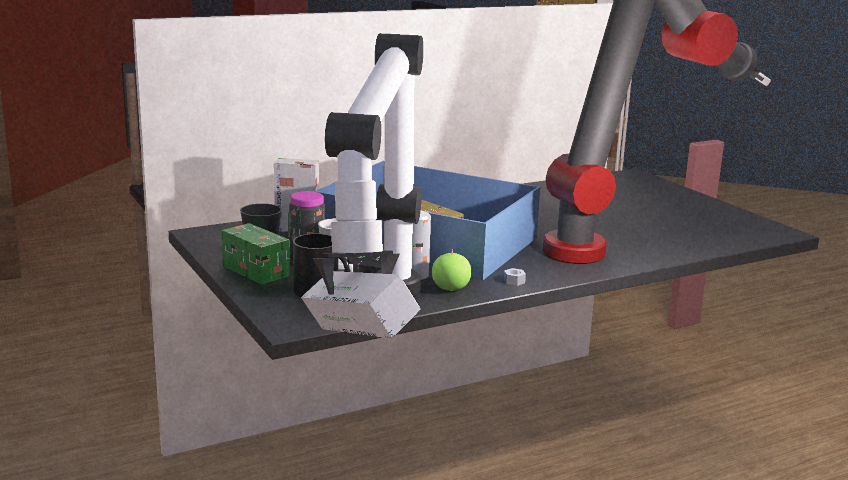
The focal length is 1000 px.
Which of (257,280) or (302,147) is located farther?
(302,147)

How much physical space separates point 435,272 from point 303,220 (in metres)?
0.301

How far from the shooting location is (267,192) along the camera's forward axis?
8.115ft

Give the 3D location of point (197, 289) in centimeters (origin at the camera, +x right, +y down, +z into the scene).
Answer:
(-55.9, 12.2, 246.4)

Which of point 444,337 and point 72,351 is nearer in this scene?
point 444,337

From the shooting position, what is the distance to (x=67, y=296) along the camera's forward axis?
3.507 metres

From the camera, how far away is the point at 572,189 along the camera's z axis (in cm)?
204.9

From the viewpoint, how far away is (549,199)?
253.5 cm

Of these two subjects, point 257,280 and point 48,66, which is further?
point 48,66

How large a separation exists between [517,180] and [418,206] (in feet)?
3.324

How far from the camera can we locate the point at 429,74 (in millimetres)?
2592

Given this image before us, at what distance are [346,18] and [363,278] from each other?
107.2cm

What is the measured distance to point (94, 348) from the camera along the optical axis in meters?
3.131

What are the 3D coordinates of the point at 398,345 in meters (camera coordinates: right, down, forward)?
(-0.072, 0.298, 2.815)

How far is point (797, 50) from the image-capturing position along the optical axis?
191.34 inches

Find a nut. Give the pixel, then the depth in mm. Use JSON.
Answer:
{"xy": [514, 276], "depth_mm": 1976}

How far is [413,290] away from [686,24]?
0.767 meters

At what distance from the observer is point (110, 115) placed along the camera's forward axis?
5.041 meters
